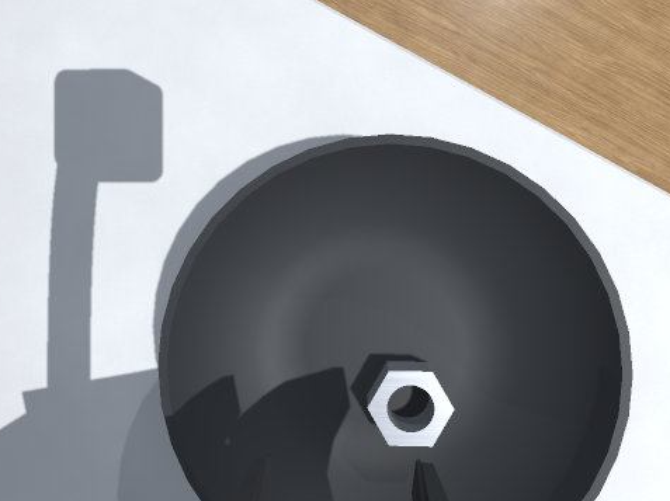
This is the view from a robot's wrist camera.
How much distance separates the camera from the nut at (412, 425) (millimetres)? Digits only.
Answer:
164
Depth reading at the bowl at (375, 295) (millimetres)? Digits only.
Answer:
172
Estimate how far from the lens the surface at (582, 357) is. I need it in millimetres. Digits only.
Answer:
150
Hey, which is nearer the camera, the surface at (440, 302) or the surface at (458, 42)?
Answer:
surface at (440, 302)
